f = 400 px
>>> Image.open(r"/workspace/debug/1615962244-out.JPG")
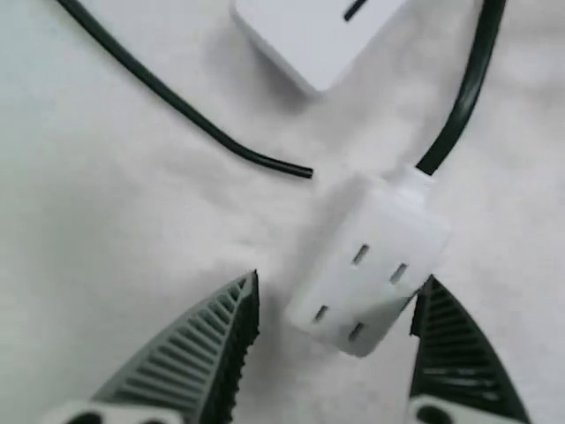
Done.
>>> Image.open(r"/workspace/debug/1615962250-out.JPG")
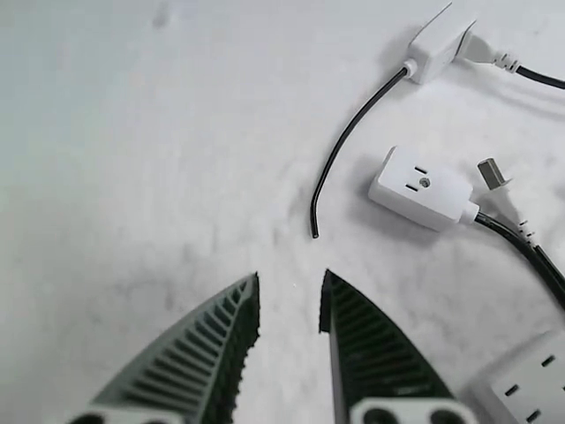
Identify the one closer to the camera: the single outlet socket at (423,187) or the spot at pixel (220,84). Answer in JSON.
{"result": "single outlet socket at (423,187)"}
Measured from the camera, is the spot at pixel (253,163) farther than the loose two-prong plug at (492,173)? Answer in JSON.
{"result": true}
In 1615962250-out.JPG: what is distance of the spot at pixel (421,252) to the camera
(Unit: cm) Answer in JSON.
{"result_cm": 22.1}
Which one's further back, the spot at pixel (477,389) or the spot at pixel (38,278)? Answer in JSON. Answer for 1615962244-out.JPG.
{"result": "spot at pixel (38,278)"}
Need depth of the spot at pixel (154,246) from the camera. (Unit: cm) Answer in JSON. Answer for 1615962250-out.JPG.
{"result_cm": 23.4}
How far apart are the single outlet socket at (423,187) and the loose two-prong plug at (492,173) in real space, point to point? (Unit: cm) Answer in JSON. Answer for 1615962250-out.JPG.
{"result_cm": 3.9}
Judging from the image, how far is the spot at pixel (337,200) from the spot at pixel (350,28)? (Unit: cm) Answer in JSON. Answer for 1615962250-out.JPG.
{"result_cm": 14.0}
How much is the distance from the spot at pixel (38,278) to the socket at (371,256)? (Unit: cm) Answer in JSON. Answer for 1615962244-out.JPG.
{"result_cm": 11.7}
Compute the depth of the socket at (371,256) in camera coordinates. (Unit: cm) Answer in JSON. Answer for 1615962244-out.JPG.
{"result_cm": 11.7}
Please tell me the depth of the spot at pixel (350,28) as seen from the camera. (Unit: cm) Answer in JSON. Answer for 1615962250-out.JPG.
{"result_cm": 29.4}
